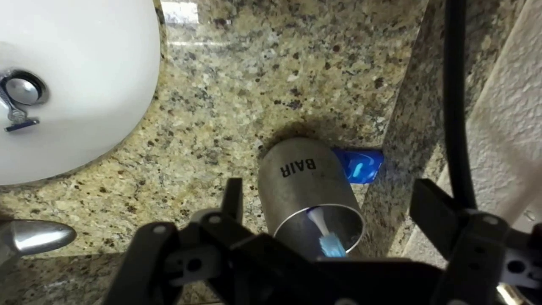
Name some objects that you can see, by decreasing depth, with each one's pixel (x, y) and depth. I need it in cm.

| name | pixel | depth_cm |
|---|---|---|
| metal faucet | [19, 238] | 34.4 |
| metal cup | [297, 175] | 25.9 |
| white sink | [98, 61] | 25.8 |
| blue toothbrush | [330, 245] | 16.7 |

